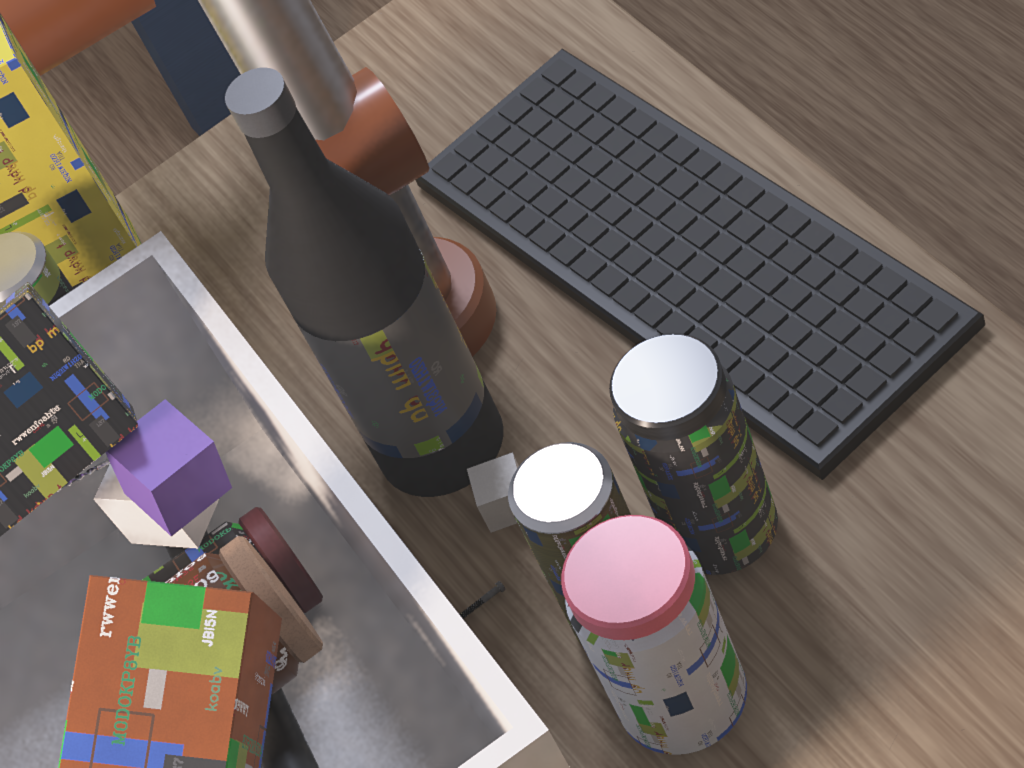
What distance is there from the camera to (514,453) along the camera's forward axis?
1331 millimetres

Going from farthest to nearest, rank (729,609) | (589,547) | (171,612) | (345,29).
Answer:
(345,29) → (729,609) → (589,547) → (171,612)

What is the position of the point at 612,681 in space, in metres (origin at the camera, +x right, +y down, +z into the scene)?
(0.049, 0.145, 1.136)

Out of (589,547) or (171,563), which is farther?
(171,563)

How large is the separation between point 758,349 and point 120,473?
359mm

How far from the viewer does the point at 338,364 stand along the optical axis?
1.24 meters

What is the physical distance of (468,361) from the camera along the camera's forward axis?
50.69 inches

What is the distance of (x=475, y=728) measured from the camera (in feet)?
4.03

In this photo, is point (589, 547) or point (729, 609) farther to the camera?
point (729, 609)

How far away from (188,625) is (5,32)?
0.46 meters

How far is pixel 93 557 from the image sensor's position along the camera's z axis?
1.37 meters

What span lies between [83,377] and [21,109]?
244 millimetres

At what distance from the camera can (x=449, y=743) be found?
1227 millimetres

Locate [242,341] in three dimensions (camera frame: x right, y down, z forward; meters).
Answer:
(-0.139, -0.022, 1.206)

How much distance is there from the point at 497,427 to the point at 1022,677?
0.34 m

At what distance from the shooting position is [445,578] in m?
1.29

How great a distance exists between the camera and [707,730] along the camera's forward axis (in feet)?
3.84
